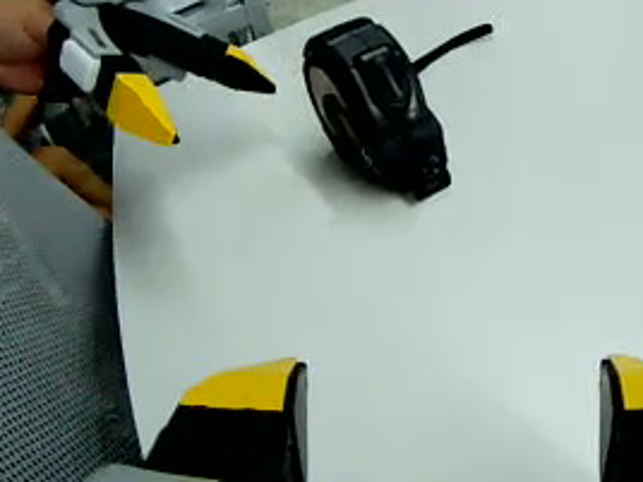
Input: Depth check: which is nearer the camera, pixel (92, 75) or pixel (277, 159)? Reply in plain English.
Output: Between pixel (92, 75) and pixel (277, 159), the one closer to the camera is pixel (92, 75).
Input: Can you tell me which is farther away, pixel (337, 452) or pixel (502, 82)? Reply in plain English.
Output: For pixel (337, 452) versus pixel (502, 82), the deeper object is pixel (502, 82).
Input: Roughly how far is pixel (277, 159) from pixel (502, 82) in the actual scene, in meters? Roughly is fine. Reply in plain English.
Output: From pixel (277, 159) to pixel (502, 82) it is 0.17 m.
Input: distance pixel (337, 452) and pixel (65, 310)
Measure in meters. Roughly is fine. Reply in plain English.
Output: The vector from pixel (337, 452) to pixel (65, 310) has a length of 0.19 m.
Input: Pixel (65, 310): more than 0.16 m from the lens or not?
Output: yes
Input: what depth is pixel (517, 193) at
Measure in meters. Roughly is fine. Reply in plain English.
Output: From where the picture was taken, pixel (517, 193) is about 0.24 m away.
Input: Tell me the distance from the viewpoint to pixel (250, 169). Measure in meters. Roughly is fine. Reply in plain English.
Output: The camera depth at pixel (250, 169) is 0.35 m.
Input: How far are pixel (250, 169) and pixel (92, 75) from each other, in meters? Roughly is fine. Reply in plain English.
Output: A string stretched from pixel (250, 169) to pixel (92, 75) would measure 0.13 m.
